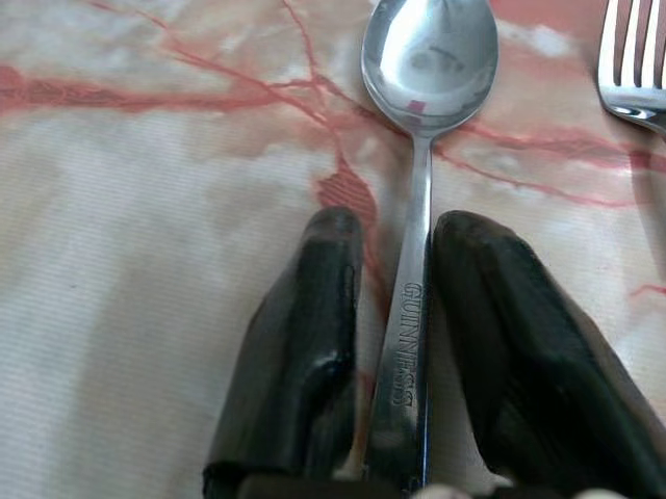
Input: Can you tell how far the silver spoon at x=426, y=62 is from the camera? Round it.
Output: 14 cm.
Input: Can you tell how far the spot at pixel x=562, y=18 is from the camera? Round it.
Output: 14 cm.
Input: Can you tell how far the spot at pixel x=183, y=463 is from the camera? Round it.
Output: 8 cm.
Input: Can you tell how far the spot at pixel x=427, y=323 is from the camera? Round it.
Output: 9 cm.
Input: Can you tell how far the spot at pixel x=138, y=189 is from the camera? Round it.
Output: 11 cm.
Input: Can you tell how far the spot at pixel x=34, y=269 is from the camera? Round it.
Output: 10 cm.
